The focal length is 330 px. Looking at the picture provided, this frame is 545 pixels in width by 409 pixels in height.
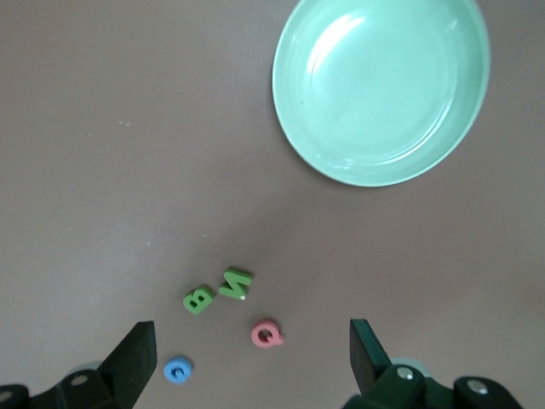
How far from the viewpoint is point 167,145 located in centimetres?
34.0

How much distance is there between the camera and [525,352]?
0.408m

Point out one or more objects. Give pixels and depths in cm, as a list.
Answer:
- green plate (382, 89): 32.5 cm

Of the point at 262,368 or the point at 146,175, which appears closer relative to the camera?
the point at 146,175

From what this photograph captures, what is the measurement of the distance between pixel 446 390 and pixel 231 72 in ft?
1.004

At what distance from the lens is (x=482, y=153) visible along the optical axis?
1.130 ft

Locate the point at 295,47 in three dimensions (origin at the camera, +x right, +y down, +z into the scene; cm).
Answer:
(2.0, -15.0, 31.1)

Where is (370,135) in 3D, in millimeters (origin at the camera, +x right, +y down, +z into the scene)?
(98, -72, 336)

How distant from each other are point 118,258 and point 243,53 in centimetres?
26.1

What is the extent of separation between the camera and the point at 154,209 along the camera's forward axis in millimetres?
358

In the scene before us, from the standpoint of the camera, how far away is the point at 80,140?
33.8 centimetres

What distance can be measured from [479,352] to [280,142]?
1.179 ft

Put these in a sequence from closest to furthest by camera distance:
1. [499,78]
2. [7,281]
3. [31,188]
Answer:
[499,78] < [31,188] < [7,281]

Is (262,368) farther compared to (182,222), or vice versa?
(262,368)

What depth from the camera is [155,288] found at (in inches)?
15.09

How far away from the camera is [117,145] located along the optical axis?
340 mm

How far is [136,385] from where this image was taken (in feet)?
0.417

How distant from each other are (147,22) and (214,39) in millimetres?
64
